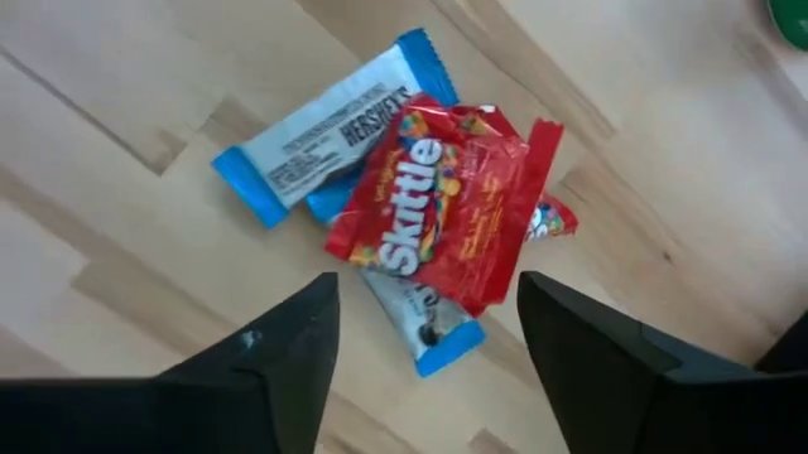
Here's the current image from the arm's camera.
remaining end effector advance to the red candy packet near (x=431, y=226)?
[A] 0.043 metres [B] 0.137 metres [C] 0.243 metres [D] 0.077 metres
A
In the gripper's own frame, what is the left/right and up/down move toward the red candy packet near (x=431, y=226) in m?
0.000 metres to the left and 0.003 metres up
